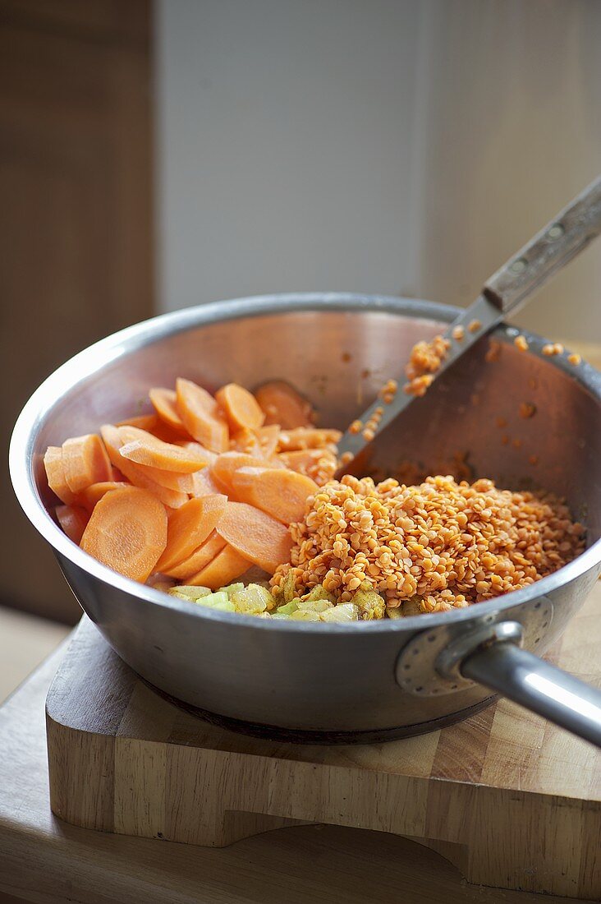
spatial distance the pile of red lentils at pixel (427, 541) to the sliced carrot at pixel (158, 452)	121 mm
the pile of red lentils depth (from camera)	587 mm
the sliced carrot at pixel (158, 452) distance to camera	624 mm
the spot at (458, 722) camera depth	576 mm
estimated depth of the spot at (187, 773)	561 mm
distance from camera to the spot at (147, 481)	631 mm
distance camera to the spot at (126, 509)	615 mm
